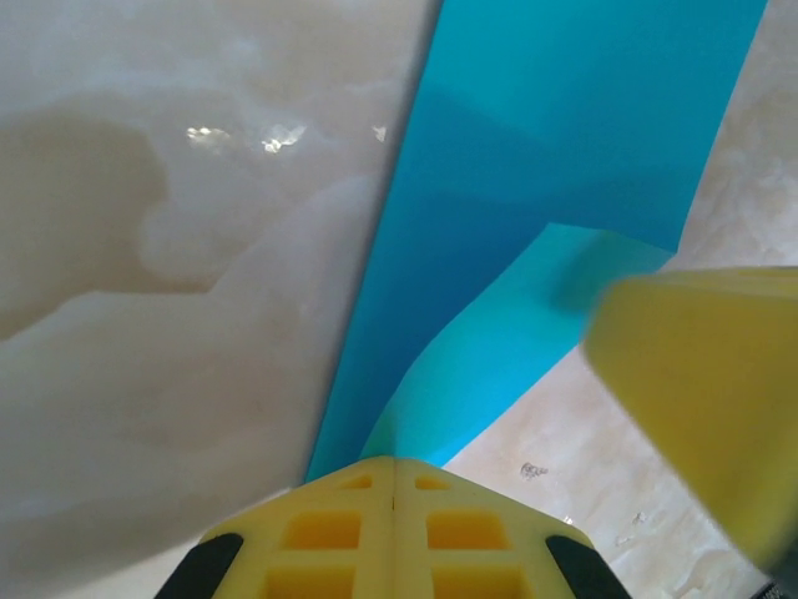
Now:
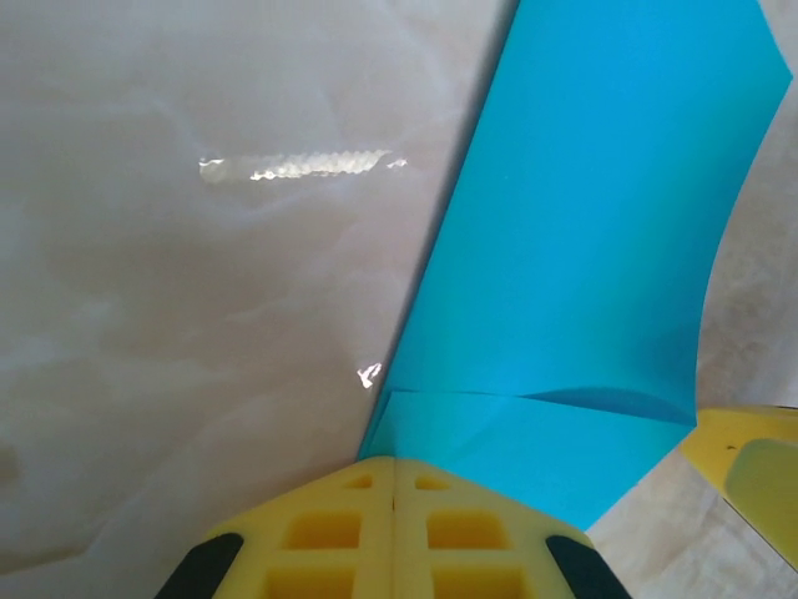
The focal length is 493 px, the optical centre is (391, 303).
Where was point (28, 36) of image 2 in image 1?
out of view
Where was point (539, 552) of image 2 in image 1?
on the gripper
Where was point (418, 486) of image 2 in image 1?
on the gripper
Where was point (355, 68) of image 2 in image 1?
out of view
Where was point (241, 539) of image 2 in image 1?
on the gripper
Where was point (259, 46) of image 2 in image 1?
out of view
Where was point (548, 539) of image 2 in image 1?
on the gripper
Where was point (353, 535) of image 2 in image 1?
on the gripper
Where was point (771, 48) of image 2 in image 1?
out of view
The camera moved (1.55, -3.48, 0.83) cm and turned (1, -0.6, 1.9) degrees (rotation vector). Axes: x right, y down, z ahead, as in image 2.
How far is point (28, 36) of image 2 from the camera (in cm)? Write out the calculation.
Same point in image 1: out of view, so can't triangulate
Depth by eye ≈ 5.2 cm
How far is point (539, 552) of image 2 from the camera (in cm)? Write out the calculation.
Same point in image 1: it moves with the camera, so can't triangulate
Depth by eye ≈ 6.0 cm
